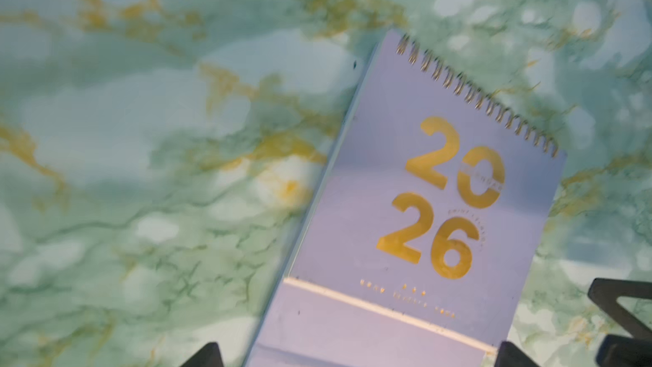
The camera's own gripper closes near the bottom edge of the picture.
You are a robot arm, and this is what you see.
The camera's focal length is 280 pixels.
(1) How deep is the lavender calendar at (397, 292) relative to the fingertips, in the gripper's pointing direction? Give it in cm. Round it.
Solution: 7 cm
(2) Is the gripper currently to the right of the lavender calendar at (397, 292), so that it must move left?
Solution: no
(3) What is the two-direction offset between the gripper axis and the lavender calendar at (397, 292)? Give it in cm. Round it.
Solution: right 3 cm, then down 4 cm
